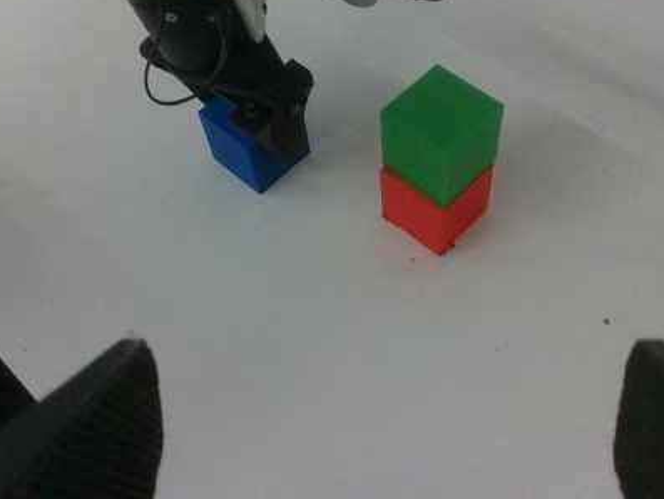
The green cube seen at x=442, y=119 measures 6.7 cm across.
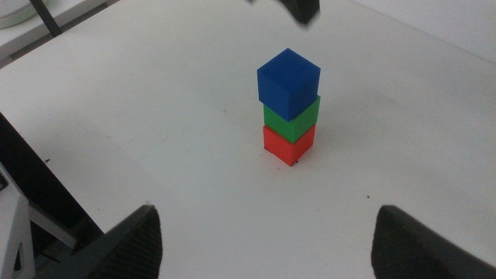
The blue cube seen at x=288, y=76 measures 7.1 cm across.
